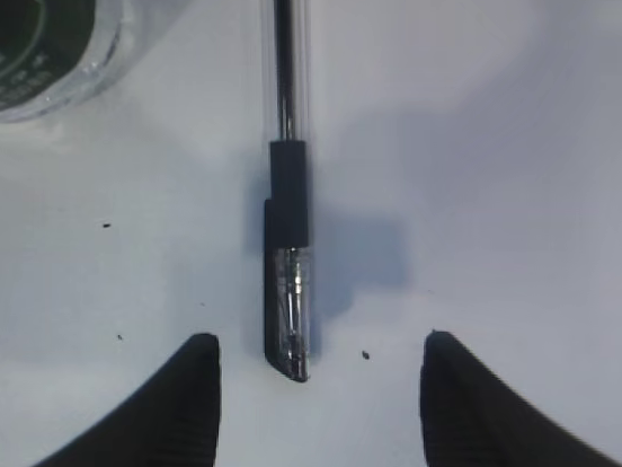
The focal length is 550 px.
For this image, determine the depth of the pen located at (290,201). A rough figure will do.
153 mm
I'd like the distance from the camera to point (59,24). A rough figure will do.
112 mm
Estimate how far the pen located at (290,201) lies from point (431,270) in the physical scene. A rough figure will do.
46 mm
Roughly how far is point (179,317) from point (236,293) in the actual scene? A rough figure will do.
18 mm
